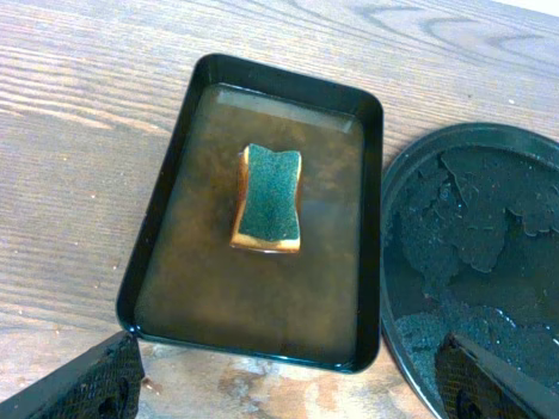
**Which way must you shift to be aligned with the green-and-yellow sponge @ x=271, y=198: left or right?**
Left.

**If the end effector travels 56 centimetres straight along where it's pointed, does it stop short of the green-and-yellow sponge @ x=271, y=198? Reply YES or NO.**
NO.

